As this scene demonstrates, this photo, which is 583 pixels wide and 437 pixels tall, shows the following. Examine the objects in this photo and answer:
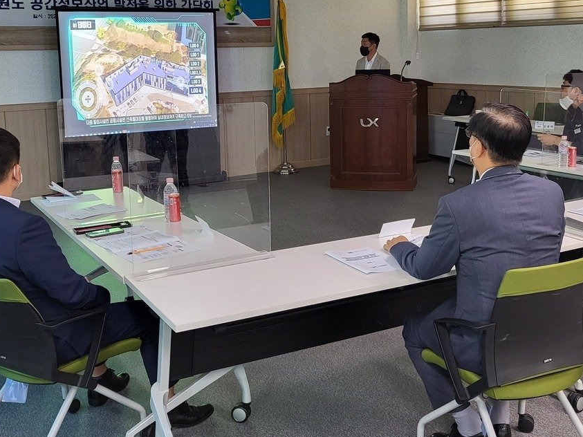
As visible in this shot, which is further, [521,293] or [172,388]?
[172,388]

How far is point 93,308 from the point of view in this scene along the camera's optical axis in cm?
268

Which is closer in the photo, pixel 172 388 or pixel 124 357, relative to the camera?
pixel 172 388

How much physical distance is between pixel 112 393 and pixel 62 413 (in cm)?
21

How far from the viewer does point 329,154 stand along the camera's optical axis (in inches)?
360

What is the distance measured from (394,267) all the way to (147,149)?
5.04 feet

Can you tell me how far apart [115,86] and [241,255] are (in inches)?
207

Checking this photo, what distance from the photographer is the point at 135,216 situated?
3.51 m

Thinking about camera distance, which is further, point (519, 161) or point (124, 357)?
point (124, 357)

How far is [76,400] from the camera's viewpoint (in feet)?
10.8

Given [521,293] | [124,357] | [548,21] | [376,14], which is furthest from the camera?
[376,14]

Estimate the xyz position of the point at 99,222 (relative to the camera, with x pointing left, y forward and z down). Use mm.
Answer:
(966, 3630, 15)

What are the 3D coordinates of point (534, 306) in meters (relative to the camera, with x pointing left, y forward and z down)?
(-0.79, 2.32, 0.29)

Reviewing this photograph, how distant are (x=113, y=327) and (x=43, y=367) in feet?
1.15

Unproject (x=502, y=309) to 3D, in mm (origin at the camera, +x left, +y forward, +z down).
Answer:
(-679, 2291, 291)

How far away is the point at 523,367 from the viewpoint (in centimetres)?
238

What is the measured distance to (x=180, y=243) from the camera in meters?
3.09

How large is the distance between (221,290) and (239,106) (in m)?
1.05

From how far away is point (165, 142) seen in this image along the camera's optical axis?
3.68 m

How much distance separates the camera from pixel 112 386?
3357 millimetres

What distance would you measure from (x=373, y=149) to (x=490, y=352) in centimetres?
559

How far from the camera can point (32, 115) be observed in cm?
772

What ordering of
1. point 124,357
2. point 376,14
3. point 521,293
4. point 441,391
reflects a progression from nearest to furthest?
point 521,293
point 441,391
point 124,357
point 376,14
